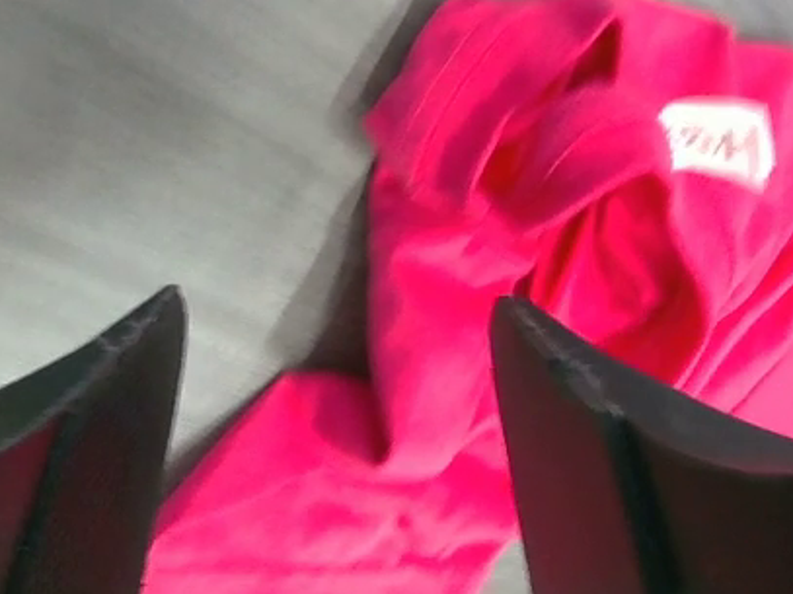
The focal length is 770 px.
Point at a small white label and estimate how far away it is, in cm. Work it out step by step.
Pixel: (716, 141)
Edges: (717, 100), (717, 176)
Size in the image = 176 − 100 = 76 px
Physical size ≈ 2.2 cm
Distance from the camera = focal length × physical size / size in the image = 770 × 2.2 / 76 = 22.3 cm
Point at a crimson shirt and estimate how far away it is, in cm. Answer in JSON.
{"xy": [408, 330], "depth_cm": 21.3}
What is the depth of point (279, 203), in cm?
20.7
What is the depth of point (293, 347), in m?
0.222
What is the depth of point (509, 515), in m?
0.274
